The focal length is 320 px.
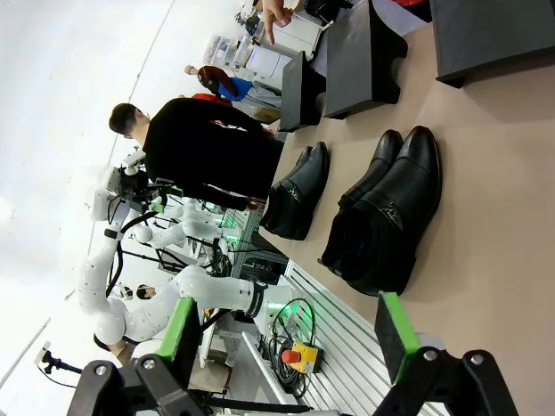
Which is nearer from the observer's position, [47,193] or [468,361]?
[468,361]

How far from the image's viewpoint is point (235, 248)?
7.128 feet

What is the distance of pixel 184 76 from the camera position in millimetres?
4078

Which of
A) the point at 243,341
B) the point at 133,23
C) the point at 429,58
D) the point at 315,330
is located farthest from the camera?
the point at 133,23

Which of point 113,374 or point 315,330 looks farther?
point 315,330

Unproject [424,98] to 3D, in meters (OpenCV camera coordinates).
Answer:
(0.265, -0.199, 0.519)

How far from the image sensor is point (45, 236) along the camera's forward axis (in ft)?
12.137

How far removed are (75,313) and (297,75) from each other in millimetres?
3710

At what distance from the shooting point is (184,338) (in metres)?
0.119

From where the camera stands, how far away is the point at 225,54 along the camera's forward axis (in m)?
4.176

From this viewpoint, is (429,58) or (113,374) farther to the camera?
(429,58)

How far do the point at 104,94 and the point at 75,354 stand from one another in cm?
320.5

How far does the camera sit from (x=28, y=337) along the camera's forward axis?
2372 mm

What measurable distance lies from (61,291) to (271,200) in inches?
161.05

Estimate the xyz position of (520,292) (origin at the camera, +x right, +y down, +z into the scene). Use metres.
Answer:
(0.262, 0.089, 0.269)

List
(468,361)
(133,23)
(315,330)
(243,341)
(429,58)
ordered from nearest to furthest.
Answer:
(468,361)
(429,58)
(315,330)
(243,341)
(133,23)

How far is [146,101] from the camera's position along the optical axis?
396.5cm

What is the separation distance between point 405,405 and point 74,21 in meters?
5.035

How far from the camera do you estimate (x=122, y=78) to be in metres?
3.747

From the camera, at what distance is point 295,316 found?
1049 mm

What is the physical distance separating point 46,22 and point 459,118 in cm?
506.4

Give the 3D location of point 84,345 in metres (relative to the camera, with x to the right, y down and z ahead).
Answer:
(-1.963, 1.380, 2.650)

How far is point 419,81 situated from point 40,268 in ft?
16.371
